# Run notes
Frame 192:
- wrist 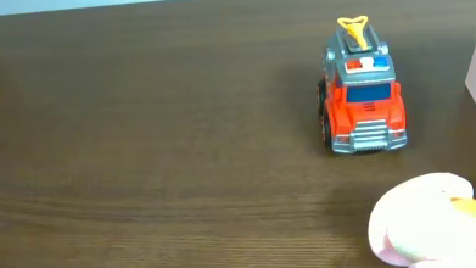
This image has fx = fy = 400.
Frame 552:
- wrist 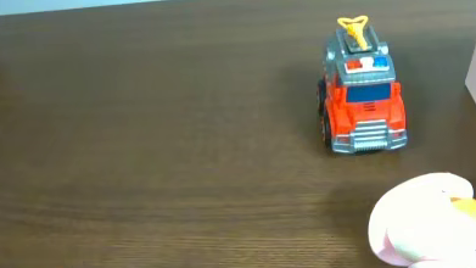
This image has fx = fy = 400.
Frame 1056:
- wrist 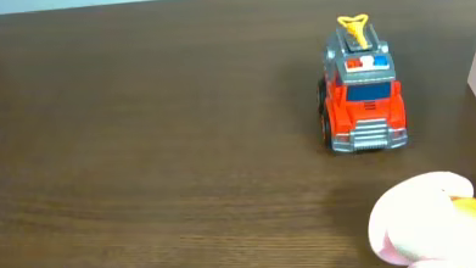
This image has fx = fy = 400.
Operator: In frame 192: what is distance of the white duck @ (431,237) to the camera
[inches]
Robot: ~8.0 inches.
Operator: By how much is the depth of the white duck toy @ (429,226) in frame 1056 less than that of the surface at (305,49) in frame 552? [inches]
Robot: 9.7 inches.
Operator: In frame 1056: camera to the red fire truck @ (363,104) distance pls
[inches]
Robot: ~11.4 inches.
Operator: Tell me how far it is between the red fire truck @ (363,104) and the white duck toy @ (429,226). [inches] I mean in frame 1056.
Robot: ~4.4 inches.
